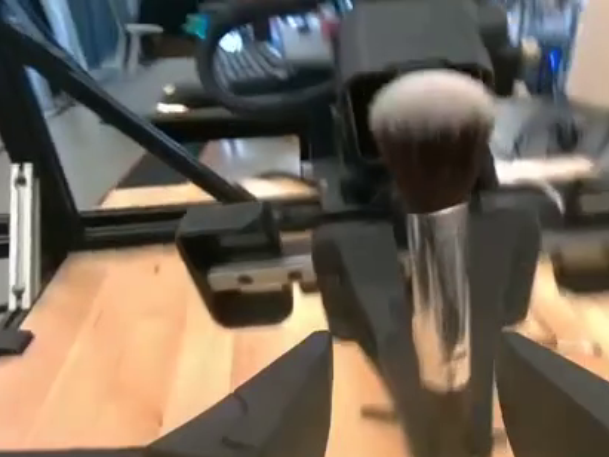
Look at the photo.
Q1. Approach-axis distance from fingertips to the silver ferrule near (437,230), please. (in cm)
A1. 0.7 centimeters

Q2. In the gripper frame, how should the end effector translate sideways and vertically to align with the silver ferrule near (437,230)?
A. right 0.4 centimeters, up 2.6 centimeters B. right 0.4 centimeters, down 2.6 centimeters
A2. A.

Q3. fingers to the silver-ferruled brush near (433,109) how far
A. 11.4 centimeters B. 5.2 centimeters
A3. B.

